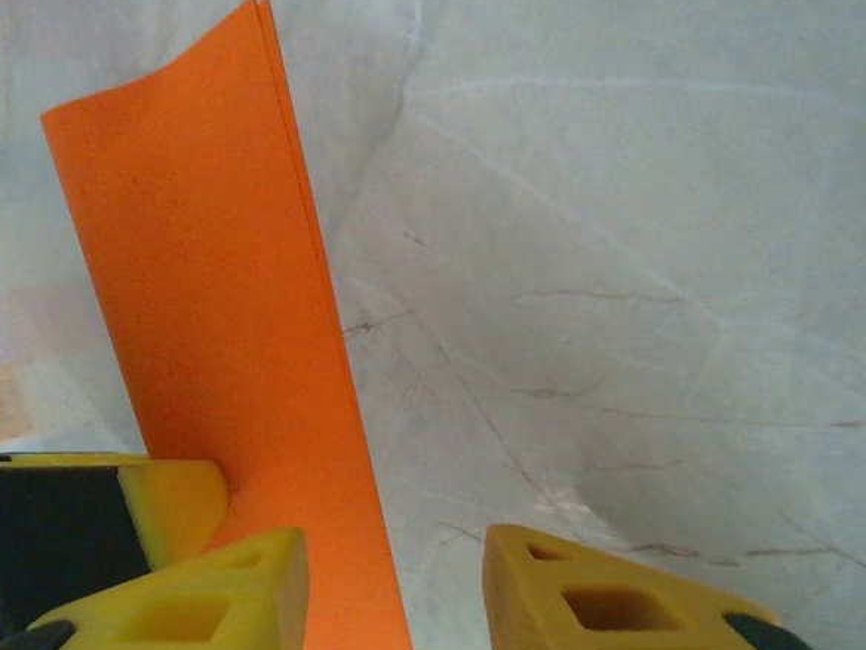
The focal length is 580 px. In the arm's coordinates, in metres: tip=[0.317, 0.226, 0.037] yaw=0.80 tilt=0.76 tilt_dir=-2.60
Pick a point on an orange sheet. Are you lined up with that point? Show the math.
Orange sheet: at (178, 162)
Going straight down, the gripper lands at: (486, 493)
Error right in the picture: about -0.094 m
Error up in the picture: about 0.062 m
Picture right, in the arm's axes = (cos(yaw), sin(yaw)) = (cos(0.80), sin(0.80)) = (0.697, 0.717)
Picture up, in the arm's axes = (-sin(yaw), cos(yaw)) = (-0.717, 0.697)
Move = error right * picture right + error up * picture up = -0.094 * (0.697, 0.717) + 0.062 * (-0.717, 0.697) = (-0.110, -0.024) m
Target = tip + move = (0.317, 0.226) + (-0.110, -0.024) = (0.207, 0.202) m
Length of the move = sqrt((-0.110)^2 + (-0.024)^2) = 0.113 m
Lined up (within 0.02 m)? 0.113 >= 0.02, so no
